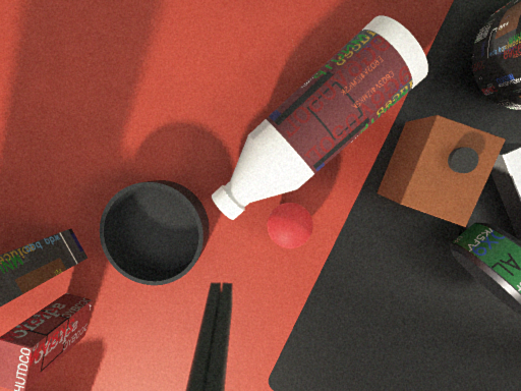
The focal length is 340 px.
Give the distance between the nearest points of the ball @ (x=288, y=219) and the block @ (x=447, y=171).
68 mm
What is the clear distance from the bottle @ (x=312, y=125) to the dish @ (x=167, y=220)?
20 mm
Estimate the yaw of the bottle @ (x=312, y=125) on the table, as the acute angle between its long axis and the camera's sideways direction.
42°
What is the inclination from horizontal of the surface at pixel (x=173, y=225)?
0°
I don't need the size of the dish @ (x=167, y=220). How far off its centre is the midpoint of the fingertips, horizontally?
100 mm
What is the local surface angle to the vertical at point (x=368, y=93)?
72°
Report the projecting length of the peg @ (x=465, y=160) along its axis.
6 mm
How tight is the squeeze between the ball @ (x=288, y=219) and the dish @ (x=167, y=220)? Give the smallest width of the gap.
59 mm
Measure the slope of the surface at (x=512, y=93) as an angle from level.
89°
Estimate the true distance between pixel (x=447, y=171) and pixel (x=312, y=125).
109 mm
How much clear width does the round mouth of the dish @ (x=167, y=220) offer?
91 mm
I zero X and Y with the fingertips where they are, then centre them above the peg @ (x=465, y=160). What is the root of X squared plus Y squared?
167 mm
